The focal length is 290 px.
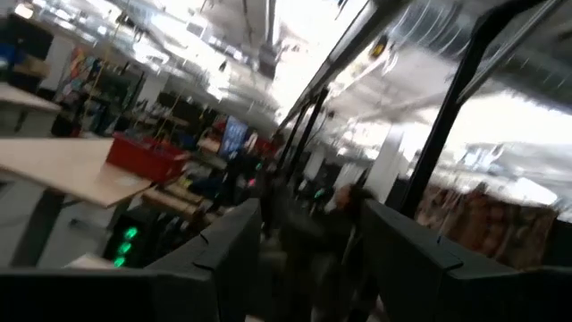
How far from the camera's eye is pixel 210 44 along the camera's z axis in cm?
536.1

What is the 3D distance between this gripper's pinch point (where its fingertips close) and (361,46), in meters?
2.589

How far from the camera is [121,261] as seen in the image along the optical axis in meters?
2.098

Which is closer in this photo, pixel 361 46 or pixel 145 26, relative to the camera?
pixel 361 46

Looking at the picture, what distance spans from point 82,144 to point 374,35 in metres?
2.399

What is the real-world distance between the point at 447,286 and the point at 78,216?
3.525 m

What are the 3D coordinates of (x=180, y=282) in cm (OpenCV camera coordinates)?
(-1.6, 1.8, 4.4)

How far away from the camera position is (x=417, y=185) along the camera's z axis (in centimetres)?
76.7

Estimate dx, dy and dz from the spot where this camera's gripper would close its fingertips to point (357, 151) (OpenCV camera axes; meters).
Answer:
(1.353, -0.259, 5.547)

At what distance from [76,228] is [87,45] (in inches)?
145.11

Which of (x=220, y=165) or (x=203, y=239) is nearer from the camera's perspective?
(x=203, y=239)

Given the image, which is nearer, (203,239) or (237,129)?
(203,239)

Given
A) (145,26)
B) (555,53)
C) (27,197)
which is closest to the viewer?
(555,53)

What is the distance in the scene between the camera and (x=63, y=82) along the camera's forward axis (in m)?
4.579

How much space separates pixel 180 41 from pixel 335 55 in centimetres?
364.4

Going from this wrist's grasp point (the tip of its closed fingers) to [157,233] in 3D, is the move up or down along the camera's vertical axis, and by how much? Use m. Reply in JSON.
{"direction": "down", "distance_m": 0.542}

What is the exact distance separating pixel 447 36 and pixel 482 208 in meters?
1.597

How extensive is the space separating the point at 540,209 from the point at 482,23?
2.039 meters

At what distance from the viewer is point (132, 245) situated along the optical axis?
2132 millimetres

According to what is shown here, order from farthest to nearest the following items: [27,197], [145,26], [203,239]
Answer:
[145,26], [27,197], [203,239]

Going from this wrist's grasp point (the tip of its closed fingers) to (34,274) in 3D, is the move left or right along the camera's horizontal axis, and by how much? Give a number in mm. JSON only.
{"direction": "left", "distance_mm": 41}

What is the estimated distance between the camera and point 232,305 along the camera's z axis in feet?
0.233

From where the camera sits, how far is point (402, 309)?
0.249 ft

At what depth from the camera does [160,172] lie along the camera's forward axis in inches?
80.29

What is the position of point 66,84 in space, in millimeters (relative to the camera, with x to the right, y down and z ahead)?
(-3559, -1275, 4601)

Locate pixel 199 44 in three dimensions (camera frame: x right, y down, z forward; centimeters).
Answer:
(-163.8, -221.7, 534.3)

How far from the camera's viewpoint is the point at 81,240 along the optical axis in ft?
8.125
